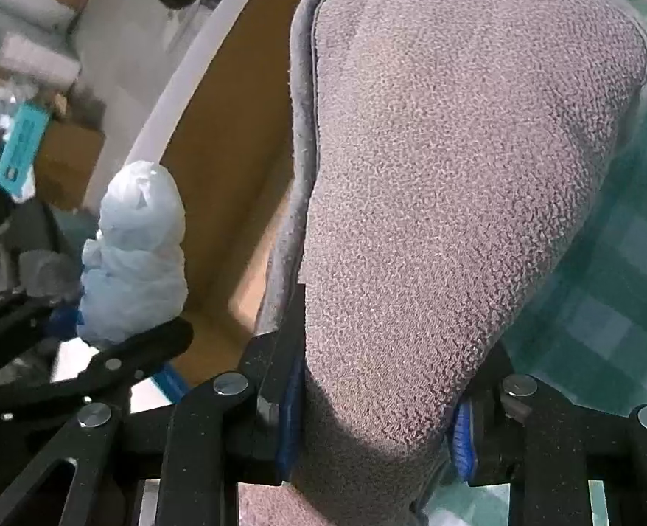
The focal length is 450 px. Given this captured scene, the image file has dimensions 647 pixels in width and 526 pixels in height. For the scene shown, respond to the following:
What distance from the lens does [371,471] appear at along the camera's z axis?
0.093 m

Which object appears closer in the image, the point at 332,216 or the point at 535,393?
the point at 535,393

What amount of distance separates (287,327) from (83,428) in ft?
0.165

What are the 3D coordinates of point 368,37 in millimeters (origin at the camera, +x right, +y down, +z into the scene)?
(10, -54, 99)

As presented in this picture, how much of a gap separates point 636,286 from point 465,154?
230mm

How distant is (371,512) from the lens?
0.323ft

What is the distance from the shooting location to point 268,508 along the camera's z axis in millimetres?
112

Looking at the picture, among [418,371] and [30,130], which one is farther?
[30,130]

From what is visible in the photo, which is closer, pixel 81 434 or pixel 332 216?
pixel 81 434

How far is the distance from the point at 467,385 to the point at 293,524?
6.2 cm

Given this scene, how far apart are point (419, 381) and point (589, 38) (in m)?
0.080

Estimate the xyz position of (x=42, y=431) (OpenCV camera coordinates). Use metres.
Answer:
(-0.111, 0.070, 0.146)

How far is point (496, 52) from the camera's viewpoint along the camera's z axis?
3.28 inches

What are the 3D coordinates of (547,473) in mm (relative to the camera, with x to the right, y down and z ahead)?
(33, 34, 59)

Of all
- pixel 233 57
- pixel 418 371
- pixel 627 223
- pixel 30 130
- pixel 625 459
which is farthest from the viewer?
pixel 30 130

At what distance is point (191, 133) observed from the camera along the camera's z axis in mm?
296

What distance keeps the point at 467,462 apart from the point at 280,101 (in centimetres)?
31.3

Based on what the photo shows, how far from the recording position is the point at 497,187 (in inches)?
3.24

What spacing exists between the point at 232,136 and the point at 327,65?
227 mm

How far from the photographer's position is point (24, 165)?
1.488m

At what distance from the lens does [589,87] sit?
0.077 metres

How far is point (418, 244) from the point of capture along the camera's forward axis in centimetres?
8.9

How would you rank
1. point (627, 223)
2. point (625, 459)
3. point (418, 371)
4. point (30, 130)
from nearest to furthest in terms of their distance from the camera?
point (625, 459) < point (418, 371) < point (627, 223) < point (30, 130)
